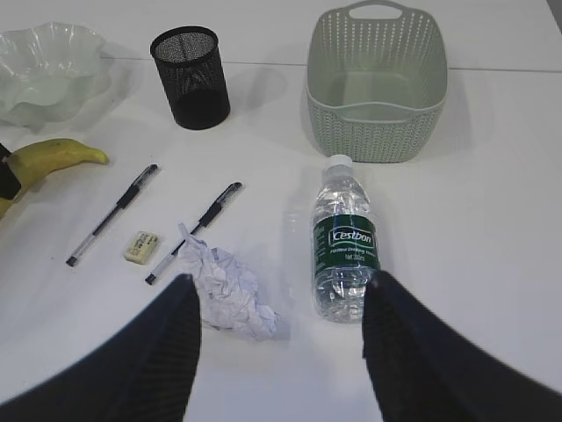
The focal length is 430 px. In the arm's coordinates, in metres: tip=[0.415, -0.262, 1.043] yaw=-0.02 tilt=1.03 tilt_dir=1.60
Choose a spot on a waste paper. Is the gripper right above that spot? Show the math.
Waste paper: at (229, 285)
Spot straight below the gripper: (300, 418)
Offset right in the image ≈ -0.055 m
Offset up in the image ≈ 0.096 m
Image right, in the arm's axes = (cos(yaw), sin(yaw)) = (cos(-0.02), sin(-0.02)) = (1.000, -0.020)
Image up, in the arm's axes = (-sin(yaw), cos(yaw)) = (0.020, 1.000)
Move = offset right × image right + offset up × image up = -0.055 × (1.000, -0.020) + 0.096 × (0.020, 1.000) = (-0.053, 0.097) m
Target = tip + move = (0.415, -0.262) + (-0.053, 0.097) = (0.362, -0.165) m
Length of the move = √((-0.053)² + 0.097²) = 0.111 m
Lined up (within 0.02 m)? 0.111 ≥ 0.02, so no
